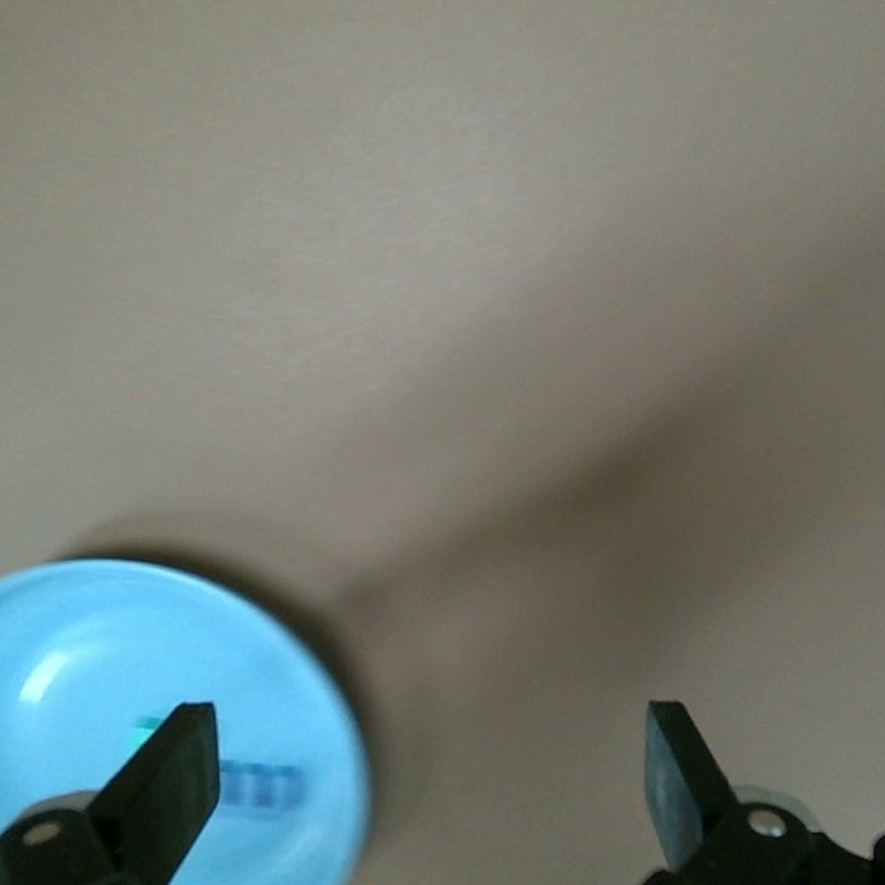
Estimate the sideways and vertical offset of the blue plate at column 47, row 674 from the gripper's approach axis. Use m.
Left 0.178 m, down 0.051 m.
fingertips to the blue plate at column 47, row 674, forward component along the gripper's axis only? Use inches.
5.7 in.
